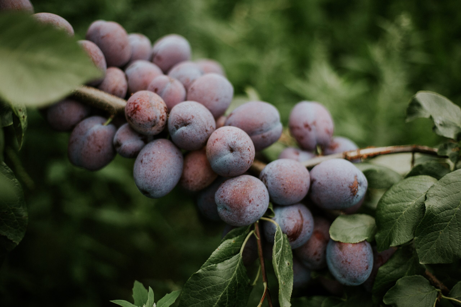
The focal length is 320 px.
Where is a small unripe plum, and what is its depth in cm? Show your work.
Pixel: (158, 168)
Edges: (148, 196), (168, 140)
Span in pixels = sqrt((168 - 148)^2 + (196 - 140)^2) = 59 px
Physical span ≈ 4.1 cm
Distance = focal length * physical span / span in pixels = 320 * 4.1 / 59 = 22.2 cm
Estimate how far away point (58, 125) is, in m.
0.235
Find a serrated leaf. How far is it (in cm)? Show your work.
Pixel: (401, 211)
Edges: (379, 251), (421, 175)
Span in pixels = sqrt((421 - 379)^2 + (251 - 175)^2) = 87 px
Physical span ≈ 5.8 cm
Distance = focal length * physical span / span in pixels = 320 * 5.8 / 87 = 21.3 cm
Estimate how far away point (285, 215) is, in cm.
22.1
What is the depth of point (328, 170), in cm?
22.6
